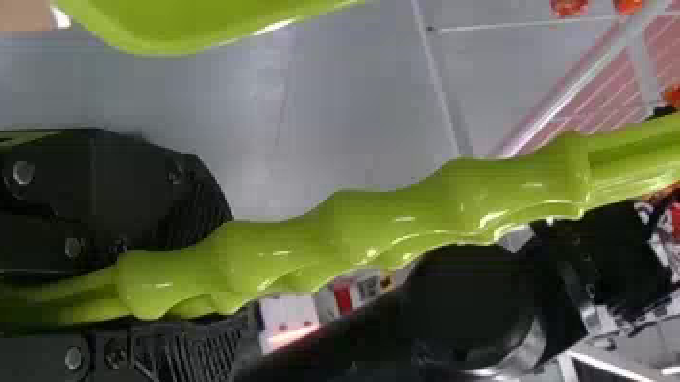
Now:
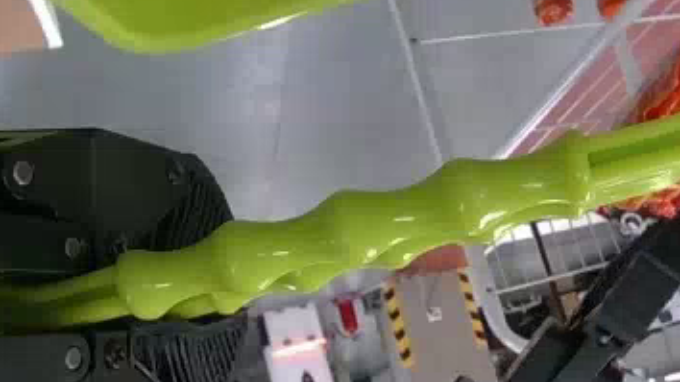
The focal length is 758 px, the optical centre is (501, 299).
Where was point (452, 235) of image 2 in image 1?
moved
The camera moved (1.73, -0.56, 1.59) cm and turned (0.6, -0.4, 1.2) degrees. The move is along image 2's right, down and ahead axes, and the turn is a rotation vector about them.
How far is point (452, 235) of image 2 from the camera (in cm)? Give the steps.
Match in image 1: it moved, so can't triangulate
Depth by eye ≈ 14.2 cm
